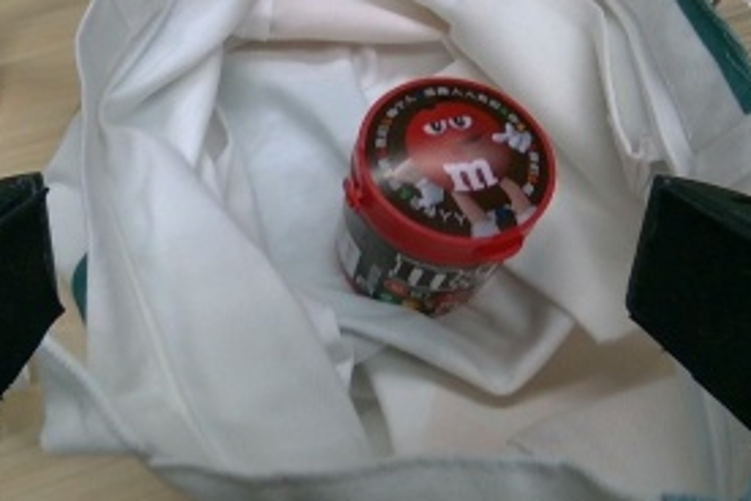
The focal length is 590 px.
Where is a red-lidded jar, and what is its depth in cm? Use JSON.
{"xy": [450, 186], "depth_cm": 18.2}
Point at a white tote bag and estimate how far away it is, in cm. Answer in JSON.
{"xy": [308, 404], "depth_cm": 17.4}
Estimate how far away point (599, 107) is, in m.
0.248
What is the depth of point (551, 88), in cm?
25.6
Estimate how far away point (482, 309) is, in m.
0.238
